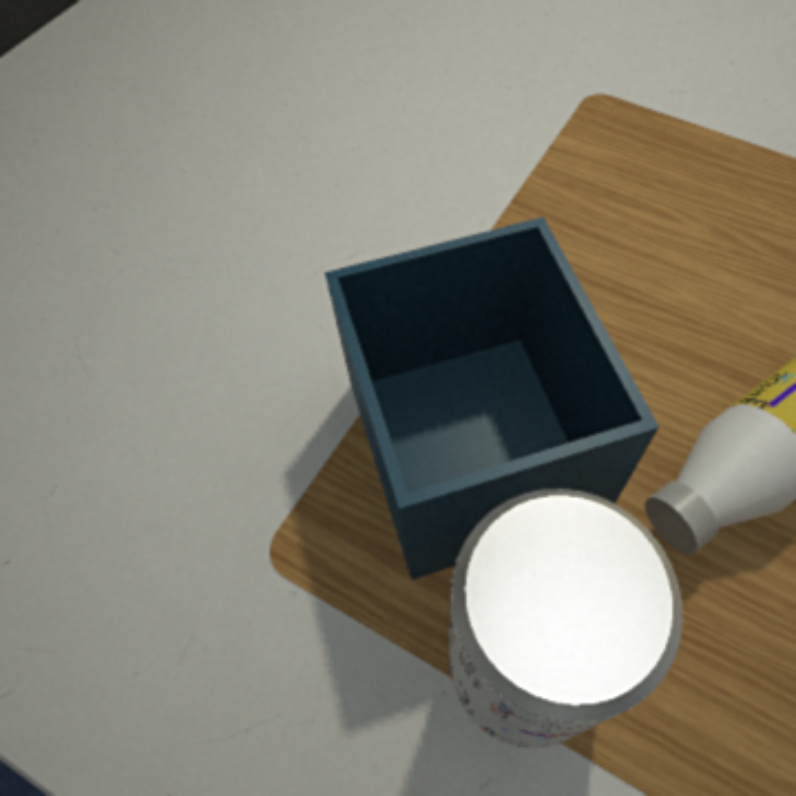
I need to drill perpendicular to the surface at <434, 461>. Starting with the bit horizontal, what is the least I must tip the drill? 90°
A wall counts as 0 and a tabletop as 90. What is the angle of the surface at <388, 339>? 0°
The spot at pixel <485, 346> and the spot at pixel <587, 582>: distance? 196 mm
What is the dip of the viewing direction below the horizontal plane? 60°
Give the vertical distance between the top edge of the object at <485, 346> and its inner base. 88 mm
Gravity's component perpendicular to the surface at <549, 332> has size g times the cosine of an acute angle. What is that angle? 90°
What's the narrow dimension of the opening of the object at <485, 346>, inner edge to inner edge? 91 mm
